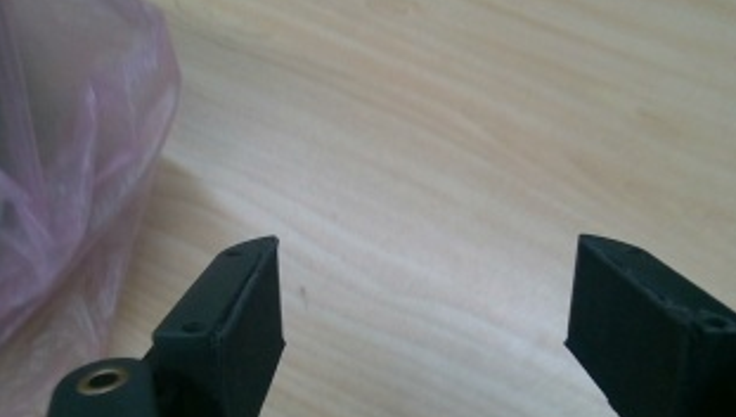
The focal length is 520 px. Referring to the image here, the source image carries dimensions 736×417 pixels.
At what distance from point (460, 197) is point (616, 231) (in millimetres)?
76

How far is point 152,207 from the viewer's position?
247 millimetres

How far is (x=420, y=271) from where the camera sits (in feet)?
0.755

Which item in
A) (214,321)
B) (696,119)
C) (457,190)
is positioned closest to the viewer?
(214,321)

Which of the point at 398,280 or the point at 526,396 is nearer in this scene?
the point at 526,396

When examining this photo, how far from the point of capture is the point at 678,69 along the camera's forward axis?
0.309m

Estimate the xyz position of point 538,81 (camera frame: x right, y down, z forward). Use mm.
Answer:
(100, -74, 301)

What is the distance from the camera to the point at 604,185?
258 mm

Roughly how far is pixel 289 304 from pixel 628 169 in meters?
0.186

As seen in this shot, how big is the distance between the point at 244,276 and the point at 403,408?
135 millimetres

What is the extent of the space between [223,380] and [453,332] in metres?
0.159

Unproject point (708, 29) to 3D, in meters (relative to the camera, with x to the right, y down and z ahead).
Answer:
(0.222, -0.116, 0.332)

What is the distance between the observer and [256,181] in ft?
0.844

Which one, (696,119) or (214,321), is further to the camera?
(696,119)

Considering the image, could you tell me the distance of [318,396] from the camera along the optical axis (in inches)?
7.82

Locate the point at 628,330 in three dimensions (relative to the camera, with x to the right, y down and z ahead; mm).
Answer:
(42, 20, 80)

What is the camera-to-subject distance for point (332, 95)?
29.2 cm

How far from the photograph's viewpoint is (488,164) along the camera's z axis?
265 millimetres

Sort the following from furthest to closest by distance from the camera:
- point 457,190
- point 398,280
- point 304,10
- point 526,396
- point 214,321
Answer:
point 304,10 > point 457,190 > point 398,280 > point 526,396 > point 214,321

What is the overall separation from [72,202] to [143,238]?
0.036 m

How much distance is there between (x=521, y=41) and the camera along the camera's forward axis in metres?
0.322

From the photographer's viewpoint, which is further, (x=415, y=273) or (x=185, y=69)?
(x=185, y=69)

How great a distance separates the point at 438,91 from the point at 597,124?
0.090m
